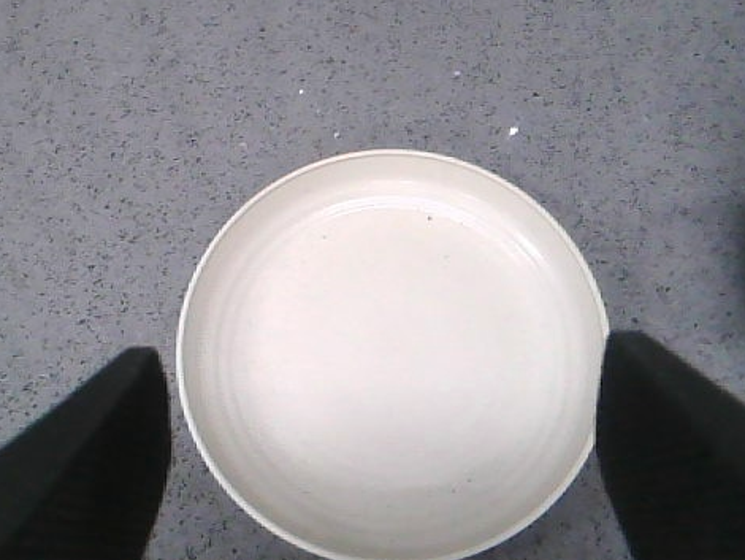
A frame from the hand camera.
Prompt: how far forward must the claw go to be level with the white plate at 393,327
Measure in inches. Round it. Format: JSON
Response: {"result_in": 9}

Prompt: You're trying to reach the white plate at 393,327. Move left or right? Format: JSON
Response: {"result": "right"}

